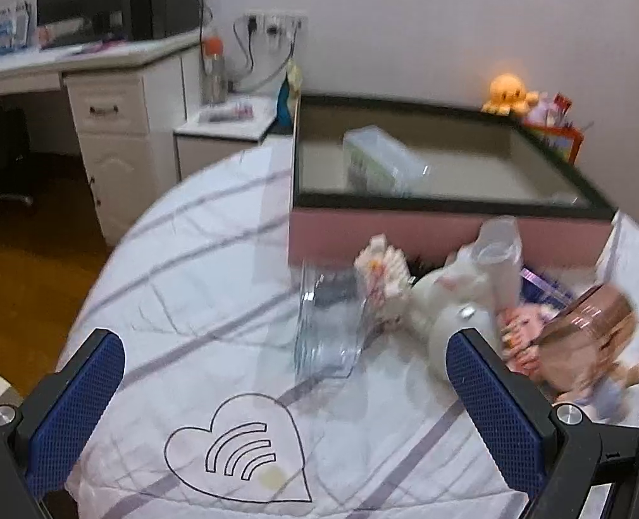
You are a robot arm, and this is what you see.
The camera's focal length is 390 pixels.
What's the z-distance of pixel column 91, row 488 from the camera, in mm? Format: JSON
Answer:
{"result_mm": 141}
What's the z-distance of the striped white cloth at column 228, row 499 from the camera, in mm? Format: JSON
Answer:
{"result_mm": 147}
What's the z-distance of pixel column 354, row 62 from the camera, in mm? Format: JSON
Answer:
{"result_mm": 1314}
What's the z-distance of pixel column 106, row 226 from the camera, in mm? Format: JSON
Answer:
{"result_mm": 1294}
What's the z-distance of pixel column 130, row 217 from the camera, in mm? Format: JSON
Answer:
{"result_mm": 1251}
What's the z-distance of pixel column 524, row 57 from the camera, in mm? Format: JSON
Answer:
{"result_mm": 1177}
